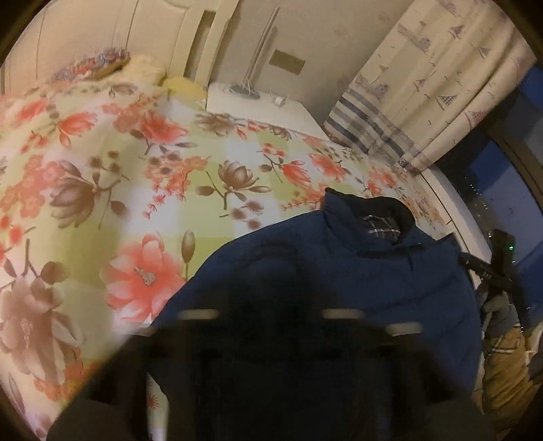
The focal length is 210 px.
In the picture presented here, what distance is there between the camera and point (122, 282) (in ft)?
0.43

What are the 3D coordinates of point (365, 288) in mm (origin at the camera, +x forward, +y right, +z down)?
(199, 100, 69)

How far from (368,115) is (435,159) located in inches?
15.43

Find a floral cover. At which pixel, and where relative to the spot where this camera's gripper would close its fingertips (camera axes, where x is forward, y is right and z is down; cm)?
(136, 170), offset (6.0, -14.8, -9.3)

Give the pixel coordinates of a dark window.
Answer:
[509, 190]

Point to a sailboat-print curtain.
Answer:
(441, 85)

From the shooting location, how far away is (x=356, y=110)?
2.589ft

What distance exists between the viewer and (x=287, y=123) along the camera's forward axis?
0.77 metres

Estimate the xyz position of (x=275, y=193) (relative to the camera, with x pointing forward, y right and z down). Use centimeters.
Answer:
(26.4, 0.6, -3.7)

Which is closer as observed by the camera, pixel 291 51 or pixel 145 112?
pixel 145 112

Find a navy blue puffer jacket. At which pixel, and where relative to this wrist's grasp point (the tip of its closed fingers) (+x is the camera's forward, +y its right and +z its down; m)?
(356, 271), offset (0.078, 0.093, 0.017)

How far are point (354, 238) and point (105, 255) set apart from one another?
25.4 centimetres

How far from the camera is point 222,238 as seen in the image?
0.20 m

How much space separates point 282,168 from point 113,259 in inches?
9.84

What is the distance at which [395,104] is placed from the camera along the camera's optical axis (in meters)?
0.68

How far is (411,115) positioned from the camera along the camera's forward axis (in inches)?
23.75

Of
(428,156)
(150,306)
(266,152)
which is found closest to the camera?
(150,306)

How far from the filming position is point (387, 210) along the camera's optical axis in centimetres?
31.8

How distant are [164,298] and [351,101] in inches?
39.17

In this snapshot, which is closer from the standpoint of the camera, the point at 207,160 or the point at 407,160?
the point at 207,160

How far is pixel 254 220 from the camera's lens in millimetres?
227
